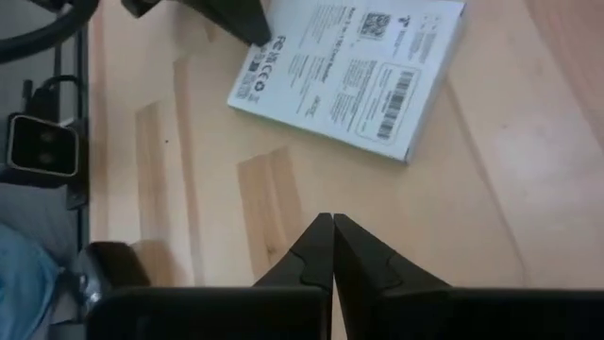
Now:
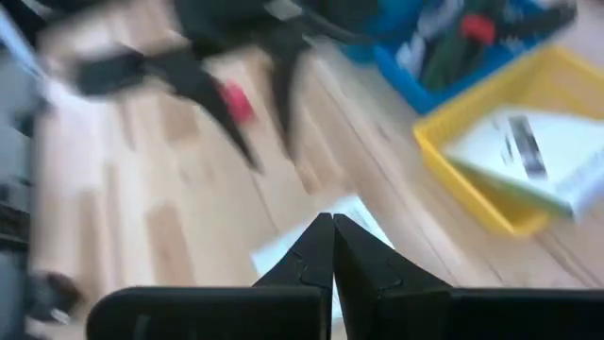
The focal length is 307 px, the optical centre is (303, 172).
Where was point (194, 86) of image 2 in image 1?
moved
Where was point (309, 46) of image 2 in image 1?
moved
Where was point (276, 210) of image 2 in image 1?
[523, 211]
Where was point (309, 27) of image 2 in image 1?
moved
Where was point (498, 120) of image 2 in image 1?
out of view
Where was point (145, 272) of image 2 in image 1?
[237, 271]
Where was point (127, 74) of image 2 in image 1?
moved
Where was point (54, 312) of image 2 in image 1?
hidden
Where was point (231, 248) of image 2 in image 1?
hidden
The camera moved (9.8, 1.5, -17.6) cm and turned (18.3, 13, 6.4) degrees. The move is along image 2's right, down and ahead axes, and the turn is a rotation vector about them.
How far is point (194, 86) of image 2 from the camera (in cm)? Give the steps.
Same point in image 1: it moved, so can't triangulate
Depth by eye: about 17.8 cm
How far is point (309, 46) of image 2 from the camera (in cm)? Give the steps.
Same point in image 1: it moved, so can't triangulate
Depth by eye: about 19.1 cm
